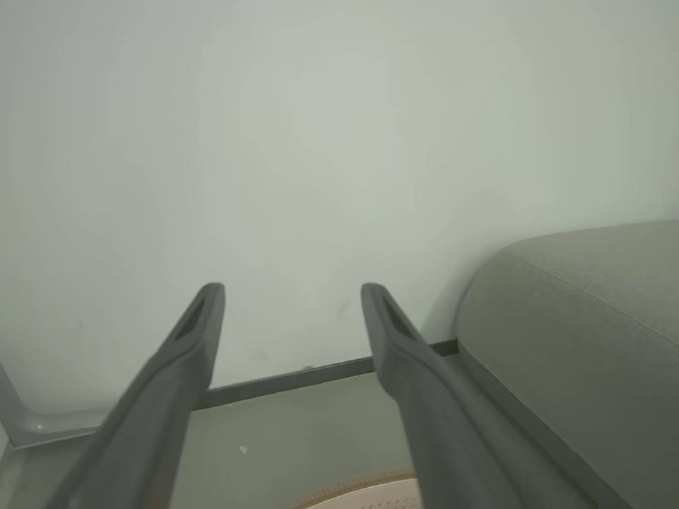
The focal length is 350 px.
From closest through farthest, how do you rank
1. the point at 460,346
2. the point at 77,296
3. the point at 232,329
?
the point at 77,296 < the point at 232,329 < the point at 460,346

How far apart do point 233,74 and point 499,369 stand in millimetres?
685

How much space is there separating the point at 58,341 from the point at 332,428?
509mm

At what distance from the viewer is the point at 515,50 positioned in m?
0.582

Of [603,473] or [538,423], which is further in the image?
[538,423]

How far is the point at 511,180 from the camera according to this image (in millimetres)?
712

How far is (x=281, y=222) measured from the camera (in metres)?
0.567

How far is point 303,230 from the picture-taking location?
59.0 cm

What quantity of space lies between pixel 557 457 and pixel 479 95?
2.069 ft

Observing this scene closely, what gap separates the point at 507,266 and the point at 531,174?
7.92 inches

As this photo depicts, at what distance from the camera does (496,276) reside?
2.265ft

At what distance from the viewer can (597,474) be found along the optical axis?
545 mm

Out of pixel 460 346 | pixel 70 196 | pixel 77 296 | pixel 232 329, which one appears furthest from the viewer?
pixel 460 346

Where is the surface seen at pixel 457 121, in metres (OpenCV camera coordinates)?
(0.199, -0.226, 0.604)

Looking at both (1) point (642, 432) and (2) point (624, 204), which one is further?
(2) point (624, 204)

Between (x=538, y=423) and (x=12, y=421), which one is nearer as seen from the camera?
(x=12, y=421)

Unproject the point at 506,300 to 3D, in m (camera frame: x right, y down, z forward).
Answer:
(0.299, 0.082, 0.664)

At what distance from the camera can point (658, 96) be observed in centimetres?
75.3

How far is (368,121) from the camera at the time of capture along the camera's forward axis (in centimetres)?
54.5

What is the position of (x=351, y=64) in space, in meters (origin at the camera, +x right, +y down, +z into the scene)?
(0.017, -0.274, 0.494)

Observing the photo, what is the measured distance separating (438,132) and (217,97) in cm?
36.5

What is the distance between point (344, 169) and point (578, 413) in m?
0.514

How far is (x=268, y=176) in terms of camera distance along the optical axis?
52.3 cm
